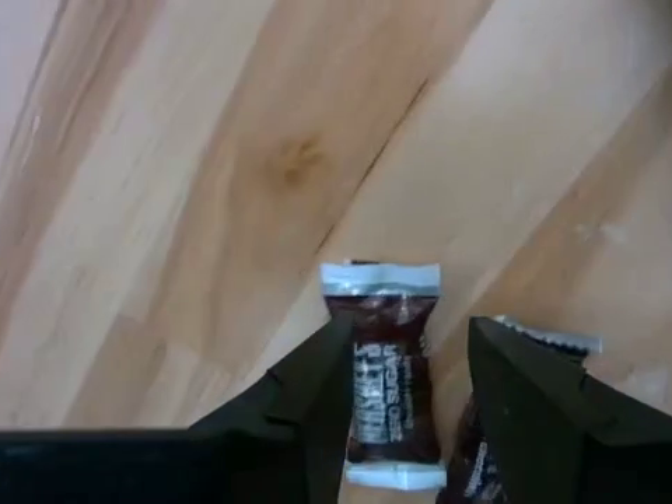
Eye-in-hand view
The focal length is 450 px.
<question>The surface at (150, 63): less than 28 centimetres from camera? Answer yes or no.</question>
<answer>Yes</answer>
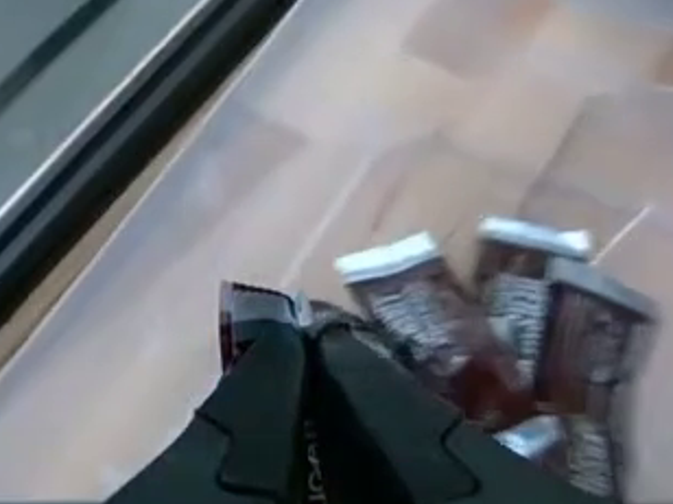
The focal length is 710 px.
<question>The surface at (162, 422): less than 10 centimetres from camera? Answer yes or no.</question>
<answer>No</answer>
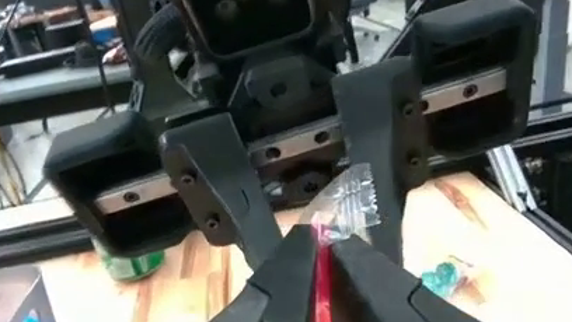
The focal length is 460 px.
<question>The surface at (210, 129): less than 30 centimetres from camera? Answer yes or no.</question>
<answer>Yes</answer>
